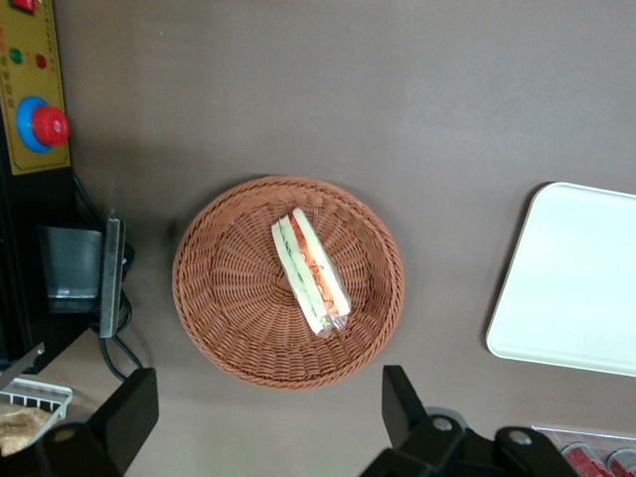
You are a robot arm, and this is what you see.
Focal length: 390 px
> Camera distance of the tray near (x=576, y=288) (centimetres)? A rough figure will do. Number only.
55
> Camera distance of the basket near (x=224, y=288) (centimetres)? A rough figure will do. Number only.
53
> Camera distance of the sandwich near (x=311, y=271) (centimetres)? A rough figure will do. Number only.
44
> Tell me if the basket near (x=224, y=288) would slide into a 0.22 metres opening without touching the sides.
no
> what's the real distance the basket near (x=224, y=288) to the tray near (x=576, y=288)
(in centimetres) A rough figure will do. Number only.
50
